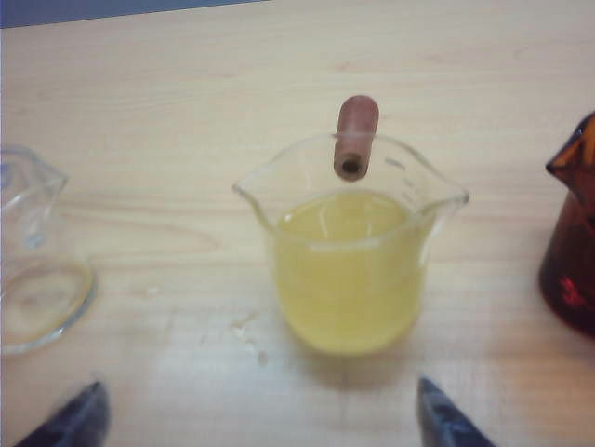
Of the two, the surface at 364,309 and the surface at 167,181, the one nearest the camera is the surface at 364,309.
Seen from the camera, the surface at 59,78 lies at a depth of 382 millimeters.
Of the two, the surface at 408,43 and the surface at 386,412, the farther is the surface at 408,43.
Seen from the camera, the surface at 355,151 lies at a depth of 168 millimeters.
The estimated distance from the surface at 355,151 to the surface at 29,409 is 153 millimeters.
